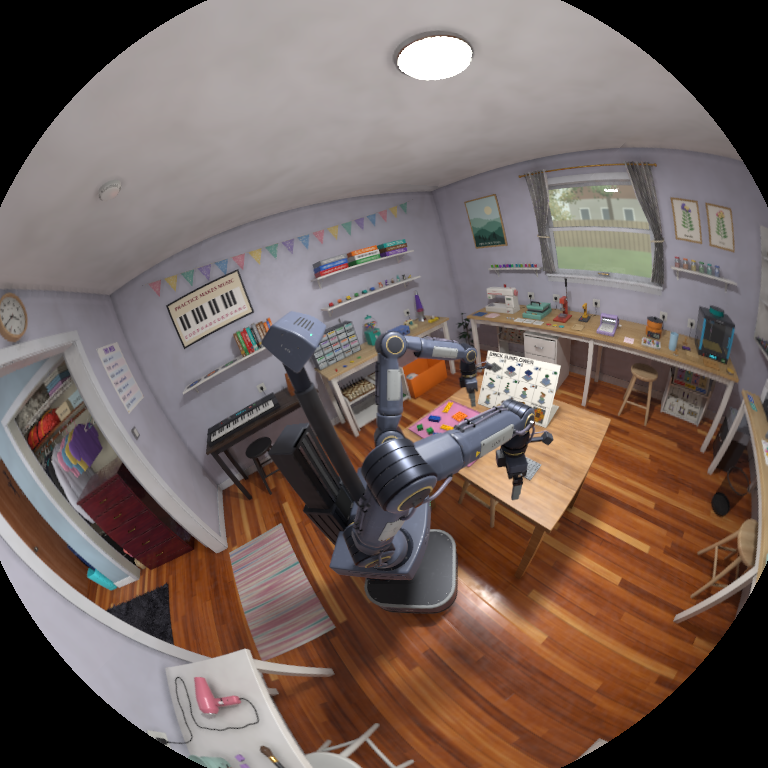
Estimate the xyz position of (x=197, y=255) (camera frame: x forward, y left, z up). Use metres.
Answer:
(1.684, 1.708, 1.177)

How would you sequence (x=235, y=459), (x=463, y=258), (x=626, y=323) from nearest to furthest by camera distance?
(x=626, y=323)
(x=235, y=459)
(x=463, y=258)

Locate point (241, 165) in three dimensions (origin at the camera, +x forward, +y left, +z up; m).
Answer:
(0.853, 0.764, 1.172)

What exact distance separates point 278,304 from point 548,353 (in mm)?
2684

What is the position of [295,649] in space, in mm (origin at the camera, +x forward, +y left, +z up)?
(863, 534, -1602)

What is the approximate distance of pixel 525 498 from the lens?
0.780 m

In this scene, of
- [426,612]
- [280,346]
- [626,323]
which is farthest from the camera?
[626,323]

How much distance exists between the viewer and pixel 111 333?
1.223 meters

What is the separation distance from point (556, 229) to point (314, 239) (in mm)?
2525

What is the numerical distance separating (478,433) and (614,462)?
194.1 centimetres

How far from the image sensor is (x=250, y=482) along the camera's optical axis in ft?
7.831

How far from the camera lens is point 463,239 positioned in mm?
2868

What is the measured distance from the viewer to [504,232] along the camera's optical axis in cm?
233.0

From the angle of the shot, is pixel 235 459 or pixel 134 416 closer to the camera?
pixel 134 416

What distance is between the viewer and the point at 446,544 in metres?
1.162

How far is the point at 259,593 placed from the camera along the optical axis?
1.239 metres

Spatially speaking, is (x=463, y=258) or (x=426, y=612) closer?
(x=426, y=612)

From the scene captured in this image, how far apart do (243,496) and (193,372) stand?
1.357 metres

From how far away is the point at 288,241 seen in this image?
211.4cm

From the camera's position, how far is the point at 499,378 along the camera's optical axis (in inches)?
49.10

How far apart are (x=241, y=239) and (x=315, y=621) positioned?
3.082m

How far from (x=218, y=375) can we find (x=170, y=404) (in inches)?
24.05
